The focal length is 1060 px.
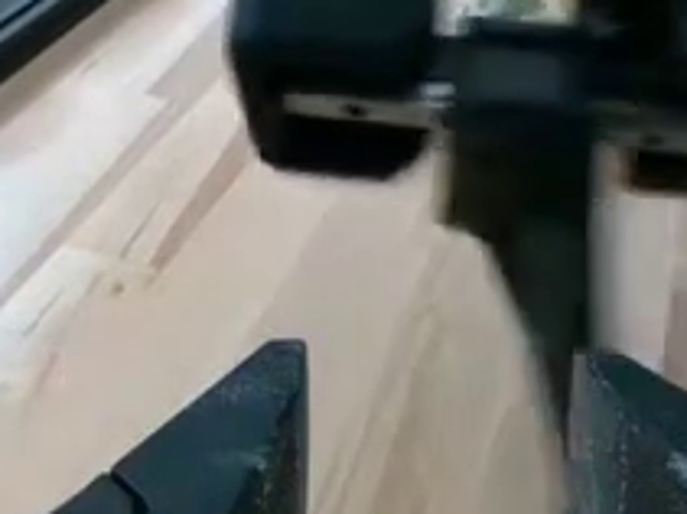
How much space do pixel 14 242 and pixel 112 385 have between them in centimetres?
9.8

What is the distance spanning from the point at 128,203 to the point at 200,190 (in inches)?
1.21

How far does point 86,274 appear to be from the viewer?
40.6 cm

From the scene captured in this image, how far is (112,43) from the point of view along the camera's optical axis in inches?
22.48

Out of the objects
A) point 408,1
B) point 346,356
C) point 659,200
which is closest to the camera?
point 408,1

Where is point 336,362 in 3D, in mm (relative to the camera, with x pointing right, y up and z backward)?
(-2, -36, -366)

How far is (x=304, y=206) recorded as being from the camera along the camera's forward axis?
1.453ft

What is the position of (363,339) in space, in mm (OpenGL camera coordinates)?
(7, -29, -375)

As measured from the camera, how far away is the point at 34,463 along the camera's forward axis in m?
0.33

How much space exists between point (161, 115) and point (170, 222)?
0.09 m

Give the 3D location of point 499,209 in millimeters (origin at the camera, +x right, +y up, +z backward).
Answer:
(31, 9, -207)

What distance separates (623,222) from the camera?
16.94 inches

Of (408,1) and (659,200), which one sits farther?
(659,200)

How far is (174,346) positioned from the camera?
0.38 metres

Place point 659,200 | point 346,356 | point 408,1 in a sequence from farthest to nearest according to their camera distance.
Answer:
1. point 659,200
2. point 346,356
3. point 408,1

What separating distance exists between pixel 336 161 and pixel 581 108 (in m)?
0.06

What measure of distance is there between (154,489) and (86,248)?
14.05 inches

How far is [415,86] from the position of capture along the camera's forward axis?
20.8 cm

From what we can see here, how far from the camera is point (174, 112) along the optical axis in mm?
506

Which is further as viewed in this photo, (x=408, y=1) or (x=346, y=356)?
(x=346, y=356)

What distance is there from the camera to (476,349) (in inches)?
14.60

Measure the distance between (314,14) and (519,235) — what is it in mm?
59

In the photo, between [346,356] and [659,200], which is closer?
[346,356]
